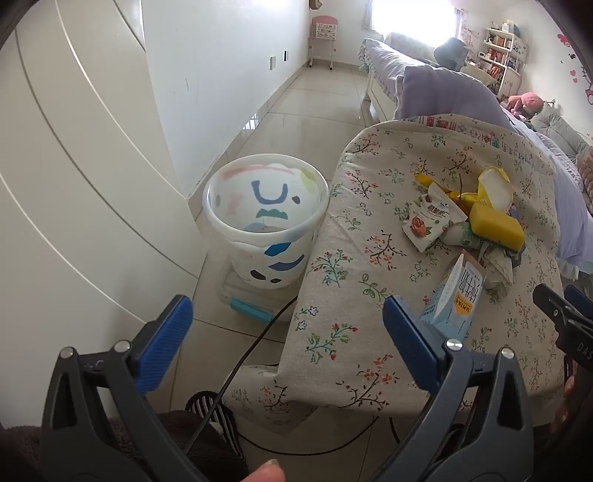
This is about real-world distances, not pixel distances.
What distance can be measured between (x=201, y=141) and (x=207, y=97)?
0.485 ft

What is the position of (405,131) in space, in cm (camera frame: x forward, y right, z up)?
(37.1, 23.0, 19.8)

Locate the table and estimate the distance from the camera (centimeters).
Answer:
[345,237], 26.7 centimeters

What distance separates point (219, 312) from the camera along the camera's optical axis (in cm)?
51.8

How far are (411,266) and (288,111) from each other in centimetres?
129.2

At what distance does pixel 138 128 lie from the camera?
0.258m

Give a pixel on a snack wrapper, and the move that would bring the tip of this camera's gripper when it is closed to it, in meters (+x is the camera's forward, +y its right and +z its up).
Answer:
(423, 224), offset (0.138, 0.183, 0.046)

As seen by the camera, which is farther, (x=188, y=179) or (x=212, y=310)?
(x=188, y=179)

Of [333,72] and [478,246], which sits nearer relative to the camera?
[478,246]

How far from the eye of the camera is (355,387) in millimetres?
165

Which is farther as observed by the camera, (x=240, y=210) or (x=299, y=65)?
(x=299, y=65)

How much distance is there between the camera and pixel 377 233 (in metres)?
0.275

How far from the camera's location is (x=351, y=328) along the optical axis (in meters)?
0.202

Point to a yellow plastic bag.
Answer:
(493,185)

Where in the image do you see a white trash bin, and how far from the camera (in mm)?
(265, 223), 502 mm

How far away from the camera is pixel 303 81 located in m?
1.786

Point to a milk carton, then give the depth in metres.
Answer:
[454, 302], 0.180 metres

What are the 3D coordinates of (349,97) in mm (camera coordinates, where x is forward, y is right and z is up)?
(1531, 493, 1074)

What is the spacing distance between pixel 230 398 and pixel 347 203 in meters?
0.313

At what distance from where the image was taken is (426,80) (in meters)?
0.304

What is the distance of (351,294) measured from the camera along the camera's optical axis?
0.736ft

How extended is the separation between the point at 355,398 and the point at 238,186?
1.220ft

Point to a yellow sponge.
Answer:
(497,224)
